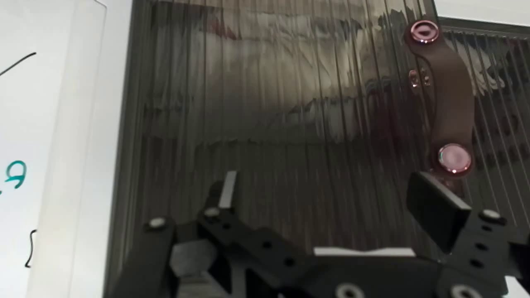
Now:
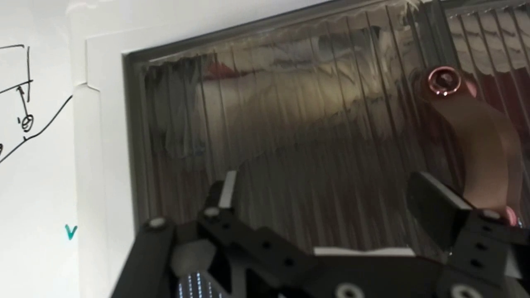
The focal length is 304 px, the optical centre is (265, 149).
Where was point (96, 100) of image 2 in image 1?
[103, 17]
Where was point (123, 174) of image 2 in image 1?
[117, 86]
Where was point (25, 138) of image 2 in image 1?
out of view
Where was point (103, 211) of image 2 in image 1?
[90, 114]
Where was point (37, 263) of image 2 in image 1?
out of view
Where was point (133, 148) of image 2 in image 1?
[132, 67]
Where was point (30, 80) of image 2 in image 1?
out of view
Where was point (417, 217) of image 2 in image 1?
on the gripper
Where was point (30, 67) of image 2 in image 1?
out of view
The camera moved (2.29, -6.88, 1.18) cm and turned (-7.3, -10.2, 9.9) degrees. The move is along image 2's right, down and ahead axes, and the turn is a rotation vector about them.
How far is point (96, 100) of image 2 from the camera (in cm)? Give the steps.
In image 1: (103, 17)
Lens distortion: small
Corrected for the turn = (103, 17) rotated by (7.3, 10.2, -9.9) degrees = (138, 7)
Parallax in y = 7 − 100 = -93 px
Pixels from centre = 7 − 149 = -142 px
Depth = (focal length × move down − pixels from centre × move ahead) ÷ parallax = (304 × (-6.88) − (-142) × 1.18) ÷ (-93) = (-2091.52 − (-167.56)) ÷ (-93) = -1923.96 ÷ (-93) = 20.7 cm
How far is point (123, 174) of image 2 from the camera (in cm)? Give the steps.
In image 1: (117, 86)
Lens distortion: small
Corrected for the turn = (117, 86) rotated by (7.3, 10.2, -9.9) degrees = (165, 72)
Parallax in y = 72 − 174 = -102 px
Pixels from centre = 72 − 149 = -77 px
Depth = (focal length × move down − pixels from centre × move ahead) ÷ parallax = (304 × (-6.88) − (-77) × 1.18) ÷ (-102) = (-2091.52 − (-90.86)) ÷ (-102) = -2000.66 ÷ (-102) = 19.6 cm
